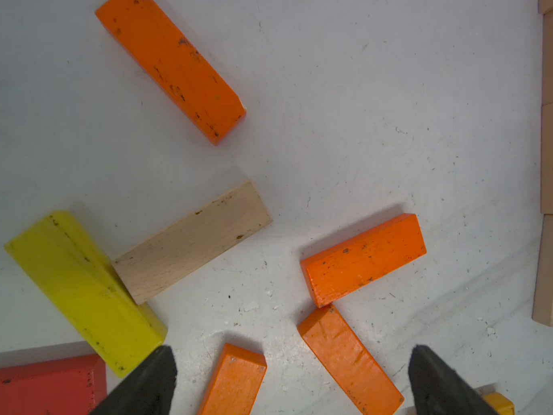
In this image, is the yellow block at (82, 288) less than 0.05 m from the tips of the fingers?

no

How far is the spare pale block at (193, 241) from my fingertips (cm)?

approximately 9 cm

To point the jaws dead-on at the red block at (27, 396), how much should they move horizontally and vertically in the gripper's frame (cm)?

left by 13 cm / down by 6 cm

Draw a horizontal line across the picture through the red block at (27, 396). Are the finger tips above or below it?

above

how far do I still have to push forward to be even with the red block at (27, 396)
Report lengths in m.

approximately 0.02 m

